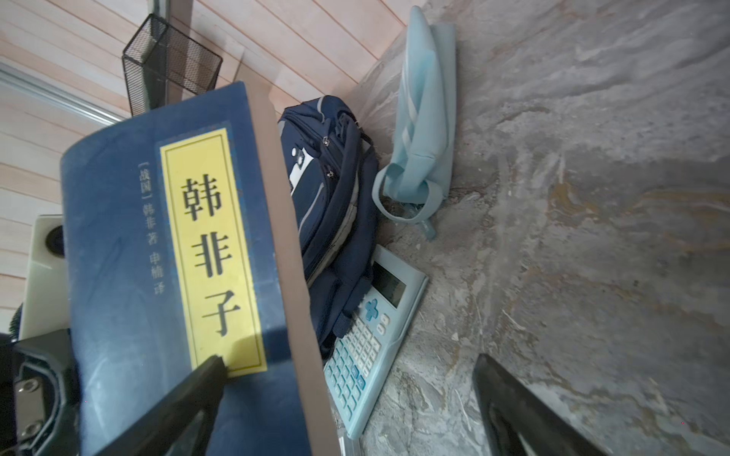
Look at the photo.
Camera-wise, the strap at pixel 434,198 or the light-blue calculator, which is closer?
the strap

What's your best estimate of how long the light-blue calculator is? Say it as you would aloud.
one hundred fifty-eight millimetres

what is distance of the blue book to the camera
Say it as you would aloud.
ninety-seven millimetres

